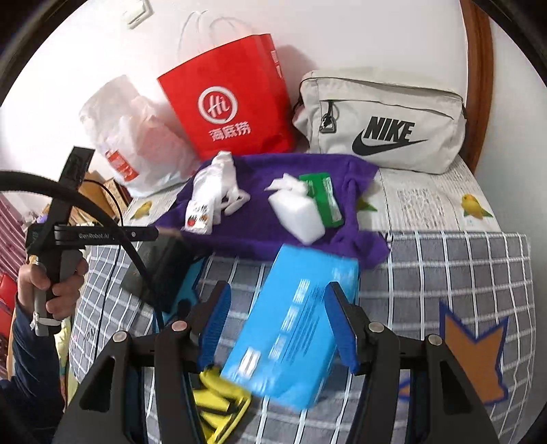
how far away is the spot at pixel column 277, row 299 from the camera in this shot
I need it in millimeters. That's 196 mm.
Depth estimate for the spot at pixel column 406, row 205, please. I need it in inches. Depth: 11.5 in.
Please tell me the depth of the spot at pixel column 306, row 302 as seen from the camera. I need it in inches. Roughly 7.3 in from the viewpoint.
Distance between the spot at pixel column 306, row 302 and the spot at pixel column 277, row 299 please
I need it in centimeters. approx 2.9 cm
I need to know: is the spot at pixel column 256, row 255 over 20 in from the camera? nope
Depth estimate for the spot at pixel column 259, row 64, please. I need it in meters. That's 0.278 m.
